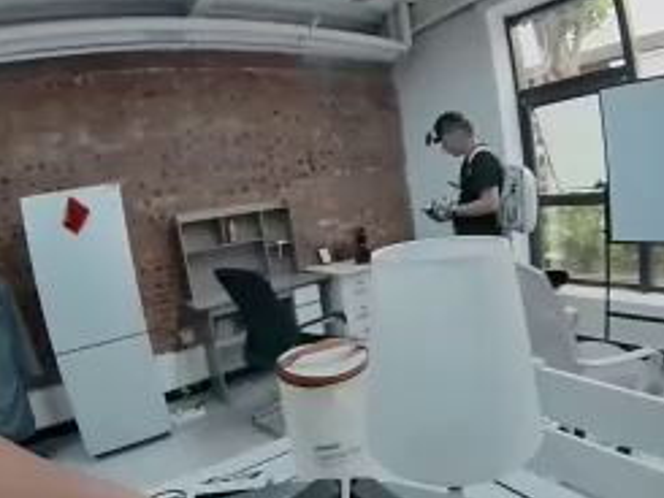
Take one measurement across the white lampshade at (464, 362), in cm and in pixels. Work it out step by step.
Actual size ≈ 12.4 cm
Edges: (369, 362), (532, 362)
Apparent size = 532 - 369 = 163 px
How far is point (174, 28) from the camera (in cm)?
227.9
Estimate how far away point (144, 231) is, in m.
2.715
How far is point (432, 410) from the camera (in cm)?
28.7
